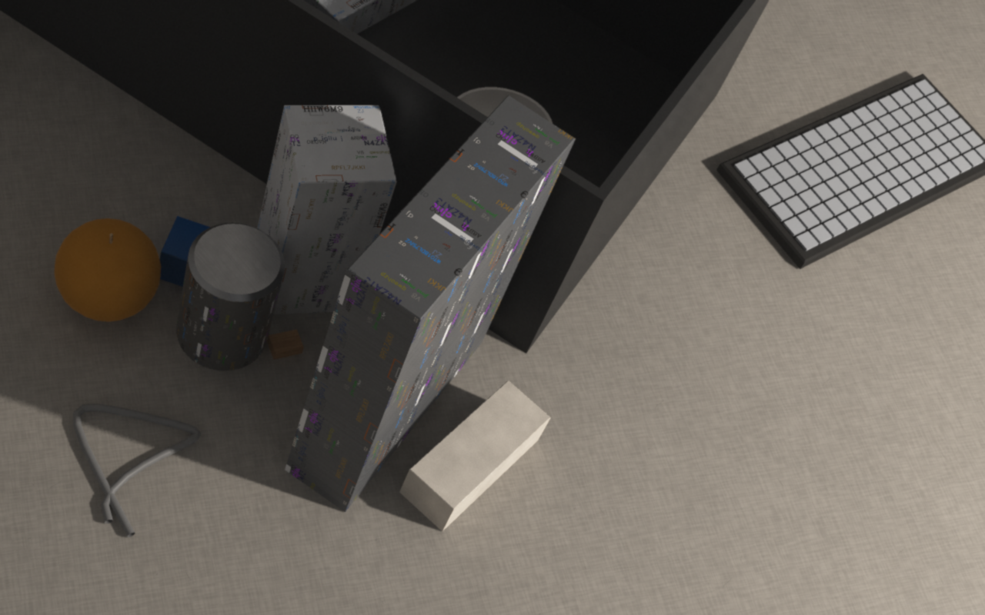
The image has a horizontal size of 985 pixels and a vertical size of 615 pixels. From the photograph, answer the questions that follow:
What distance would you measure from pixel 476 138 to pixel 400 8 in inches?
18.81

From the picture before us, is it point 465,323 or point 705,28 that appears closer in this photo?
point 465,323

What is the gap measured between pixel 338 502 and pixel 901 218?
0.671m

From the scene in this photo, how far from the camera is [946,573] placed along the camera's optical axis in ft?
4.428

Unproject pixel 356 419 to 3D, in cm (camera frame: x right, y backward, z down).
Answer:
(-9.8, -113.8, 8.1)

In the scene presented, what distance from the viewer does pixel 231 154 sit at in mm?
1395

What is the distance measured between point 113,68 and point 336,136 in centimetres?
29.9

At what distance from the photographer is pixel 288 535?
1216 mm

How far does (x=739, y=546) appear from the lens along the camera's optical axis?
1312 millimetres

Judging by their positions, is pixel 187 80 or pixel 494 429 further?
pixel 187 80

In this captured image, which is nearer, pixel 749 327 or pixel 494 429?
pixel 494 429

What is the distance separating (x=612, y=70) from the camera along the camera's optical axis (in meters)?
1.581

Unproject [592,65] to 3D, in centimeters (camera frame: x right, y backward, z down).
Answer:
(10.0, -157.8, -24.2)

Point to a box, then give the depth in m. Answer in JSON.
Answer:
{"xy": [325, 198], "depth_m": 1.200}

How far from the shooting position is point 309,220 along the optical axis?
1219mm

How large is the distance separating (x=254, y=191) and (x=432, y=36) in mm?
271

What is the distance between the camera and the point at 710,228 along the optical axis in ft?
4.923

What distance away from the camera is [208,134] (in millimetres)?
1394
